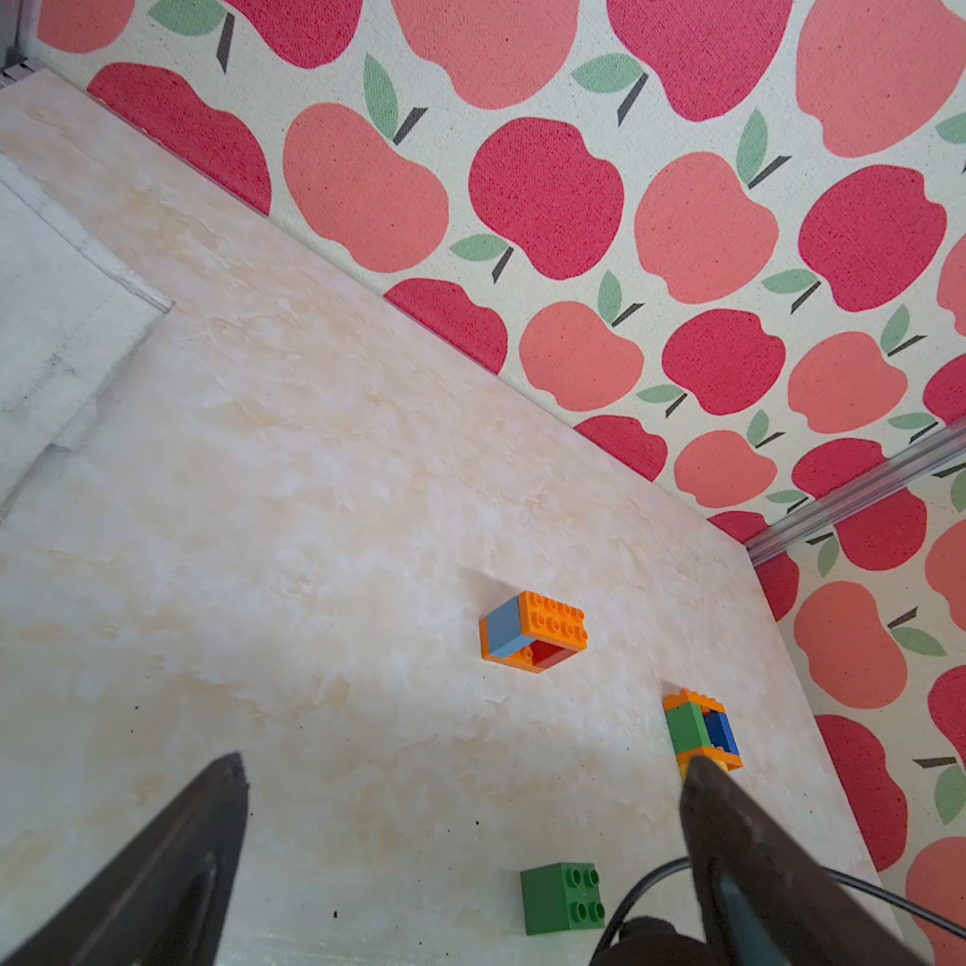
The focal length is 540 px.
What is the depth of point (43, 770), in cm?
24.1
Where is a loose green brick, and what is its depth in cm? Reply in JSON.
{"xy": [563, 898], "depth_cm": 33.1}
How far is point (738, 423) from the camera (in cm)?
82.8
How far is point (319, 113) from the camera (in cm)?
52.2
